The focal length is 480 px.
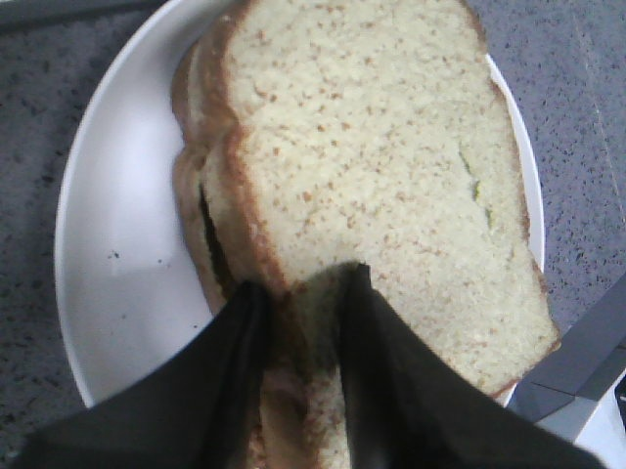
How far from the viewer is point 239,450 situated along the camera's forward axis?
8.8 centimetres

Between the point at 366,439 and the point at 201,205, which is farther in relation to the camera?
the point at 201,205

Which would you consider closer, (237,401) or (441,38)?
(237,401)

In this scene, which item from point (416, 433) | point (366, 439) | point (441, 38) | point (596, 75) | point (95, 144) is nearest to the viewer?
point (416, 433)

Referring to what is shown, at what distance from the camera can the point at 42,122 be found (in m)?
0.125

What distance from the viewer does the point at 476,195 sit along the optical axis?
0.153 metres

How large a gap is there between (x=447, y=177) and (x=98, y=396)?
110 millimetres

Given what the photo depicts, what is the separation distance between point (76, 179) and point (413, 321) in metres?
0.094

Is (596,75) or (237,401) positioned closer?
(237,401)

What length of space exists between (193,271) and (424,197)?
0.233 ft

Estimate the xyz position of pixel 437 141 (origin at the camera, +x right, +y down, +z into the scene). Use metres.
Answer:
(0.037, -0.021, 0.143)

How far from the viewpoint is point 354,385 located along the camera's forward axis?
0.339 feet

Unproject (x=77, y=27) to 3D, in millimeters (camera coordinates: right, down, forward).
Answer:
(-64, -50, 130)

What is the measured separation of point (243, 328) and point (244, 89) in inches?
2.02

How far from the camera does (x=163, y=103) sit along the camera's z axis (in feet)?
0.440

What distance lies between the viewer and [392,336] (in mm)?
92

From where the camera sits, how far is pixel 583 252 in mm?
261

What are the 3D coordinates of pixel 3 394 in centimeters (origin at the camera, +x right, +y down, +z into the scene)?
(-7.7, 4.5, 11.9)

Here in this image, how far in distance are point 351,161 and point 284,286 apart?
1.43 inches

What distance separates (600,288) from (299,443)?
0.739 feet

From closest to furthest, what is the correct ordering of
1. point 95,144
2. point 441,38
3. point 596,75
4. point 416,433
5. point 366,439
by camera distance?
point 416,433 → point 366,439 → point 95,144 → point 441,38 → point 596,75

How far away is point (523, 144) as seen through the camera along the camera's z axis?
0.200 meters

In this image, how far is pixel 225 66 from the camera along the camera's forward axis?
10.3cm
